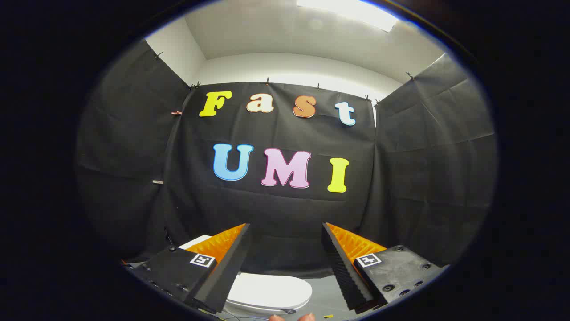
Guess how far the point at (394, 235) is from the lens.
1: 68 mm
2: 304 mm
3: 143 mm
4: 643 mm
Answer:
4
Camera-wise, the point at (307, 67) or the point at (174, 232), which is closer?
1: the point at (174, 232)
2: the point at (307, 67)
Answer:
1
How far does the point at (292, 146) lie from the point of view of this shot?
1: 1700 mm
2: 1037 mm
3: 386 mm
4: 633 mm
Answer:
2
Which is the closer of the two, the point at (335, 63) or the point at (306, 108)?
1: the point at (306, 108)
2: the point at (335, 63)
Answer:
1
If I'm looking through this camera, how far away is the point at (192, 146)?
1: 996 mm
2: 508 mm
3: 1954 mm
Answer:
1
